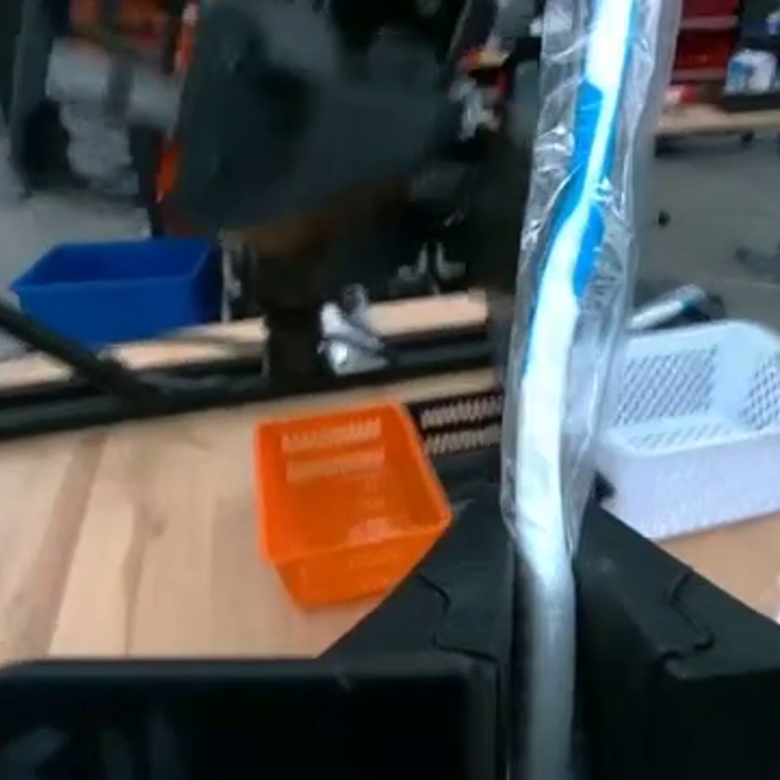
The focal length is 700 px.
the orange basket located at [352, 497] L/R of the fingertips: left
gripper advance to level with the orange basket: 37.5 cm
